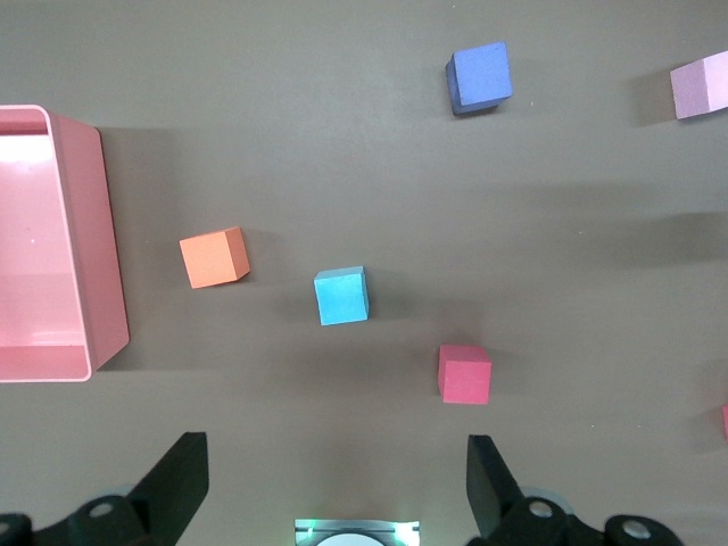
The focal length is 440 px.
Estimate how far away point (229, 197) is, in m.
0.586
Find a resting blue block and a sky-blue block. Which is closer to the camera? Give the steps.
Resting blue block: pixel (479, 71), depth ≈ 49.0 cm
Sky-blue block: pixel (342, 296), depth ≈ 54.2 cm
Comparison: 49.0 < 54.2
Answer: resting blue block
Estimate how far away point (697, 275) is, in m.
0.589
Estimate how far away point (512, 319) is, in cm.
60.9
